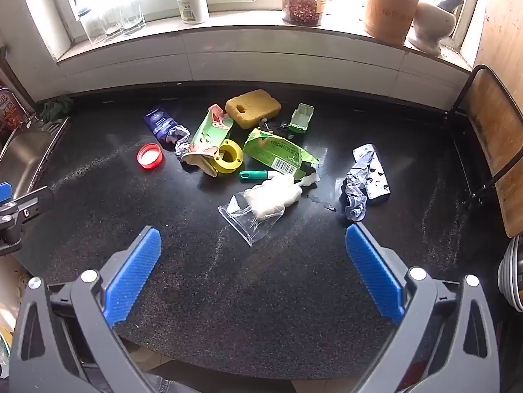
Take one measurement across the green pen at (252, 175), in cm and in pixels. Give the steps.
True span: about 6.1 cm
Endpoints: (239, 175), (275, 175)
Span in the image = 275 - 239 = 36 px
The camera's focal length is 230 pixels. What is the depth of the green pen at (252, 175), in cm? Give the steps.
Depth = focal length * true span / span in the image = 230 * 6.1 / 36 = 39.0 cm
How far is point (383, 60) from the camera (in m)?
0.365
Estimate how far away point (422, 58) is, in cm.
33.0
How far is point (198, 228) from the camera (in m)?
0.343
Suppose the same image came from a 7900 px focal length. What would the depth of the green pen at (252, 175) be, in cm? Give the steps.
Depth = focal length * true span / span in the image = 7900 * 6.1 / 36 = 1338.6 cm
